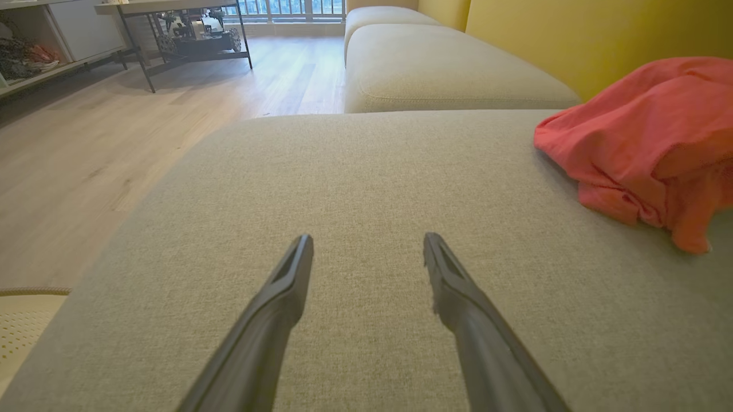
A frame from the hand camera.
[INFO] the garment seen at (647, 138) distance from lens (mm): 186
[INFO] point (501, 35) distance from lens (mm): 1025
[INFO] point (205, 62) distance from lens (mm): 2131
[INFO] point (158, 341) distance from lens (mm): 165
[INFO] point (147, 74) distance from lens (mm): 1549
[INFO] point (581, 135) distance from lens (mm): 229
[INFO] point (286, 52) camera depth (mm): 2366
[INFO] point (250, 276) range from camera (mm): 197
